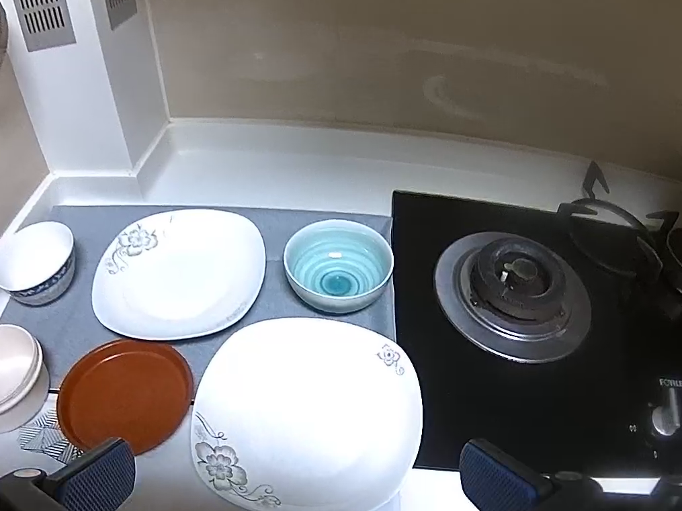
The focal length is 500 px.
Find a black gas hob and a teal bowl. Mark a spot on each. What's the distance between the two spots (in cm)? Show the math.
Black gas hob: pixel (603, 332), depth ≈ 53.0 cm
Teal bowl: pixel (338, 264), depth ≈ 58.2 cm
Offset across the image ≈ 33.3 cm
Depth offset = 58.2 - 53.0 = 5.2 cm
Total distance = sqrt(offset across the image^2 + depth offset^2) = sqrt(33.3^2 + 5.2^2) = 33.7 cm
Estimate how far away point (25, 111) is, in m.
0.572
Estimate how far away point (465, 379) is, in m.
0.500
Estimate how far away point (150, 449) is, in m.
0.452
